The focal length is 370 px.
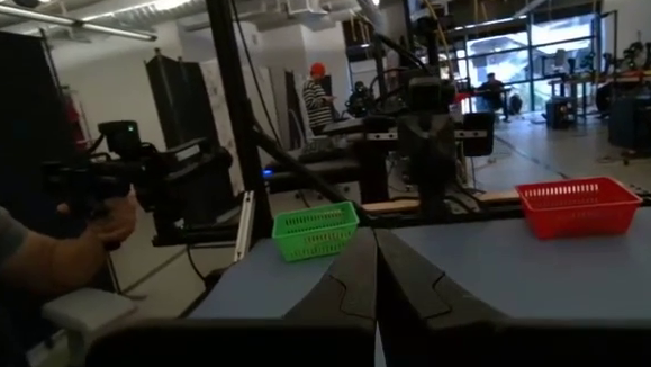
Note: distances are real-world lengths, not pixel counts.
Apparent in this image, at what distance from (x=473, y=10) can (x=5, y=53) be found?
14.706ft

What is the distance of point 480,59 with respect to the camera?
4443 mm

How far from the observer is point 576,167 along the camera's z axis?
3.12 m

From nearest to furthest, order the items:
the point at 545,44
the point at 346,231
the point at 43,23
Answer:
the point at 346,231 < the point at 43,23 < the point at 545,44

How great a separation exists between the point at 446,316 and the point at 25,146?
90.20 inches

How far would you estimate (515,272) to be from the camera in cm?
48.8

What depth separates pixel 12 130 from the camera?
1775 mm

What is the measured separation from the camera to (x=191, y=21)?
421.7 cm

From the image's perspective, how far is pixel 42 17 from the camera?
3649mm

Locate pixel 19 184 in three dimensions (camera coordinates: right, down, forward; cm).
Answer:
(-139.6, 0.2, 171.7)

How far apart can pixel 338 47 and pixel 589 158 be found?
9.482ft

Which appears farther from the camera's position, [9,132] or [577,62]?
[577,62]

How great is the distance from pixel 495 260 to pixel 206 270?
56.3 cm

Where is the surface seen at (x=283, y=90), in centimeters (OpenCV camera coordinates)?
(-43.8, -99.2, 393.0)

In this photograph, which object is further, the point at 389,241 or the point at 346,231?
the point at 346,231

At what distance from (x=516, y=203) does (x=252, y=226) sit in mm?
536

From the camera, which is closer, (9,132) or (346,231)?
(346,231)

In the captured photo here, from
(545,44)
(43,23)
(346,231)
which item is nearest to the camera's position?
(346,231)

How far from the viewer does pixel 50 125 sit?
2.00 m

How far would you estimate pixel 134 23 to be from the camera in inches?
159.01

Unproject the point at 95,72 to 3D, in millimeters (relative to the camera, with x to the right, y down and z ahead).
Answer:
(-2429, -1171, 3928)

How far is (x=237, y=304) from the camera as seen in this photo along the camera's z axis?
54.0 centimetres

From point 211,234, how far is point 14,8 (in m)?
4.04
